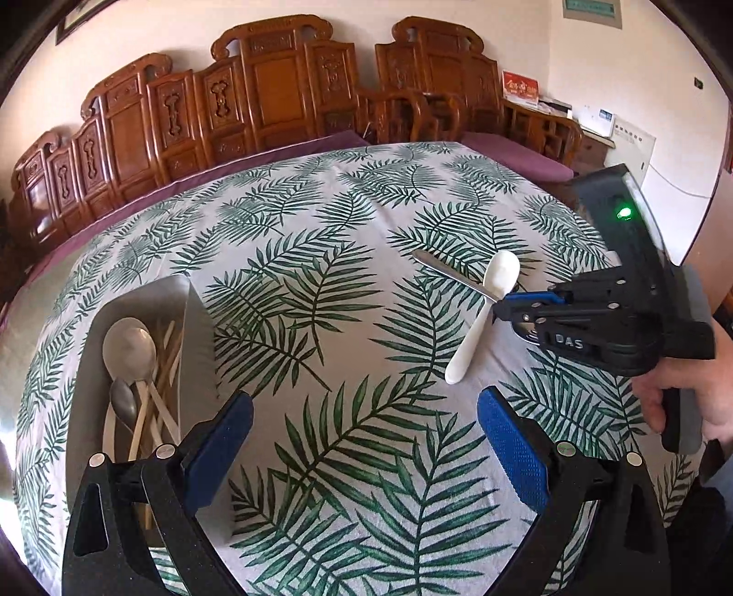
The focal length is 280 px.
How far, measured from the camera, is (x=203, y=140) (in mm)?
855

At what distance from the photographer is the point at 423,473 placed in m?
0.148

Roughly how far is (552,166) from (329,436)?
1.211 meters

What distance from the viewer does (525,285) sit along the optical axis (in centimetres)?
25.1

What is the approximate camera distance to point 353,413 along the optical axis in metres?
0.177

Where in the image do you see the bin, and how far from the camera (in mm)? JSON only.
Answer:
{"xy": [138, 367], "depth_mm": 176}

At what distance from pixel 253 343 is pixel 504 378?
19.8 cm

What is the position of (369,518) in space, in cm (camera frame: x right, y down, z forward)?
(0.2, 11.9, 13.0)

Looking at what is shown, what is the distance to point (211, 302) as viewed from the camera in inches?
9.77

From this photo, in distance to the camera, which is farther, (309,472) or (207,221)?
(207,221)

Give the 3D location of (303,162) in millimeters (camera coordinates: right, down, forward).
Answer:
(-125, -300, 499)

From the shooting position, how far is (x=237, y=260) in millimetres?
291

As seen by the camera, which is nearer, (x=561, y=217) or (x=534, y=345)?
(x=534, y=345)

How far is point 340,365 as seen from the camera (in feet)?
0.660

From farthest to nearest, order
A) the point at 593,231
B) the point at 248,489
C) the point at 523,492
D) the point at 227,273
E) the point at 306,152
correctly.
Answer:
the point at 306,152
the point at 593,231
the point at 227,273
the point at 248,489
the point at 523,492

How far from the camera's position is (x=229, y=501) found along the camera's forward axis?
0.130m

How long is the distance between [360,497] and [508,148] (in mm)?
1263

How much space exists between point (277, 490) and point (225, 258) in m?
0.255
